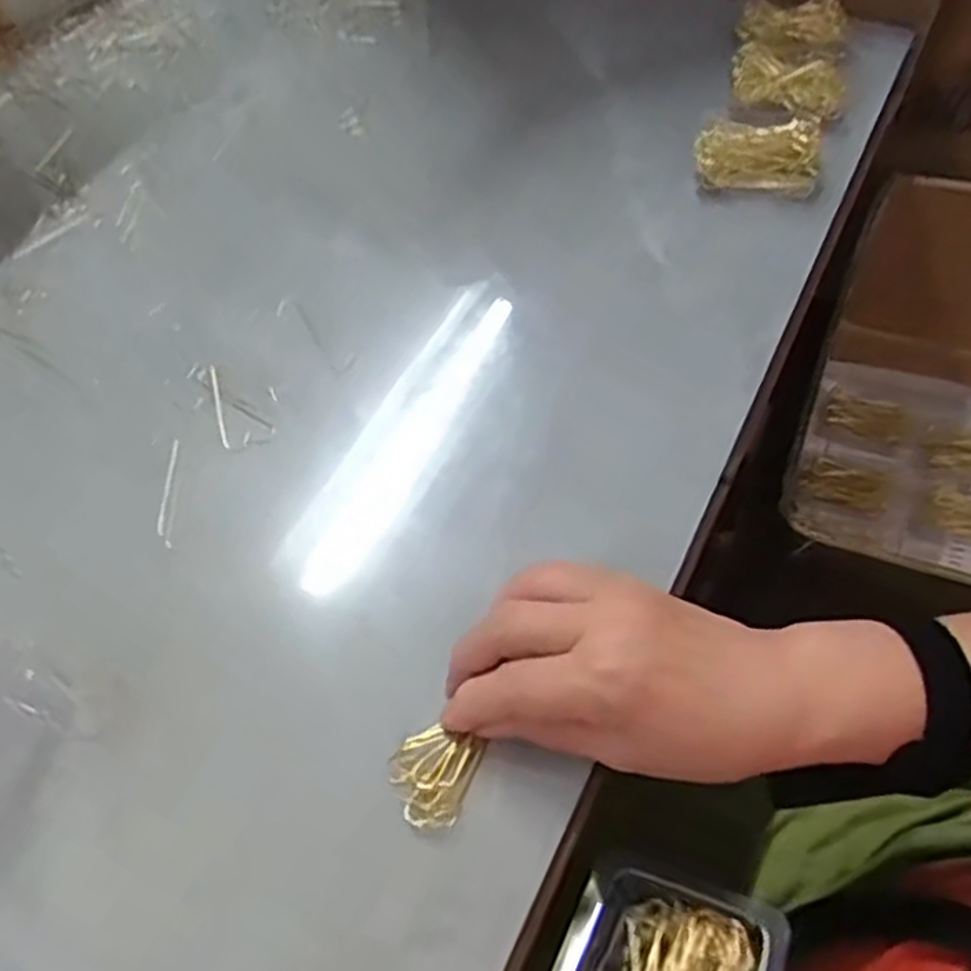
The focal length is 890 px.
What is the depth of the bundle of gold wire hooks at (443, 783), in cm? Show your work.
Endpoints: (447, 731), (409, 825)
True size ≈ 4.0 cm
Size in pixels = √((447 − 409)² + (825 − 731)²) = 101 px
Distance = focal length × true size / size in pixels = 890 × 4.0 / 101 = 35.2 cm
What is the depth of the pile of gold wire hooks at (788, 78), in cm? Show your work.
Endpoints: (731, 71), (844, 92)
True size ≈ 7.4 cm
Size in pixels = √((844 − 731)² + (92 − 71)²) = 115 px
Distance = focal length × true size / size in pixels = 890 × 7.4 / 115 = 57.3 cm
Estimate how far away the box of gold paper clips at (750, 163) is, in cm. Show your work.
Endpoints: (693, 153), (820, 160)
True size ≈ 7.7 cm
Size in pixels = √((820 − 693)² + (160 − 153)²) = 127 px
Distance = focal length × true size / size in pixels = 890 × 7.7 / 127 = 54.0 cm
